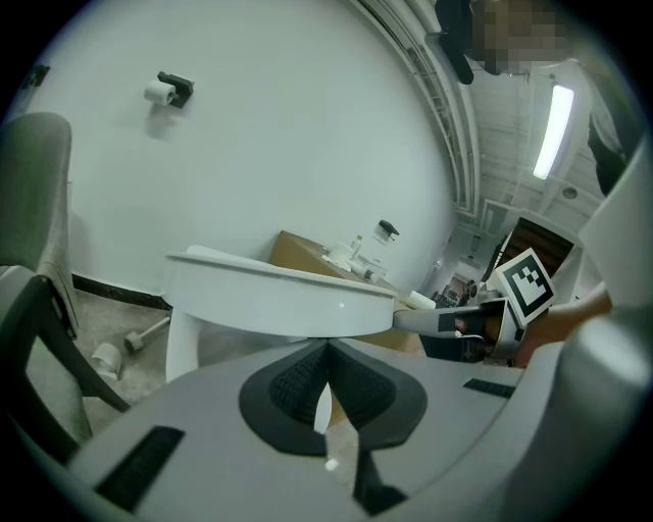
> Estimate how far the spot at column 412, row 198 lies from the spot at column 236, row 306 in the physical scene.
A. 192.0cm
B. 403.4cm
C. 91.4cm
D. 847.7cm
A
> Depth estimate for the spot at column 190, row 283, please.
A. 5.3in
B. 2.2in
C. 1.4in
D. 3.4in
D
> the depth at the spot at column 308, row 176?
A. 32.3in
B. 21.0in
A
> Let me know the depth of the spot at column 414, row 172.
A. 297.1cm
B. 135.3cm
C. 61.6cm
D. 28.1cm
B
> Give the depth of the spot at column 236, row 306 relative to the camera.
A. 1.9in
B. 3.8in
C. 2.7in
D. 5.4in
B
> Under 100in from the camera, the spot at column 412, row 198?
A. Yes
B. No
A
